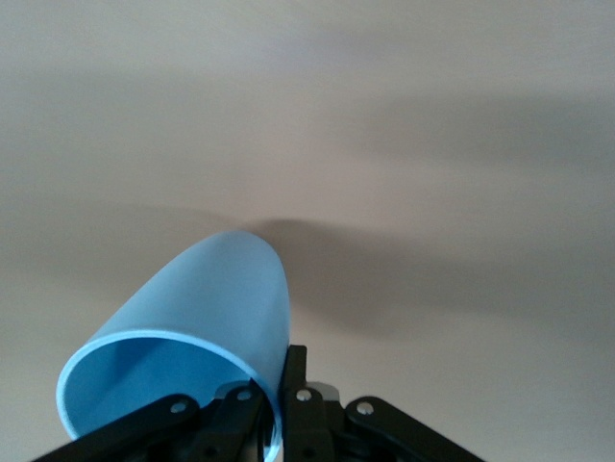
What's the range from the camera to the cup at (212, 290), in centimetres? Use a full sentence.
The cup at (212, 290) lies at roughly 13.9 centimetres from the camera.
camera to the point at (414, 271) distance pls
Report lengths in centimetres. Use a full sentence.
The range from the camera to the point at (414, 271) is 23.5 centimetres.
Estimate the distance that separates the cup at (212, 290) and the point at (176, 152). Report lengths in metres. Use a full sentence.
The distance separating the cup at (212, 290) and the point at (176, 152) is roughly 0.123 metres.
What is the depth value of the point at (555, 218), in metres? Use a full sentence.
The depth of the point at (555, 218) is 0.206 metres.
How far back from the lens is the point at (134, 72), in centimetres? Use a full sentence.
Along the camera's viewing axis, the point at (134, 72) is 21.1 centimetres out.
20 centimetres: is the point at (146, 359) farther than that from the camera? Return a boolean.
False
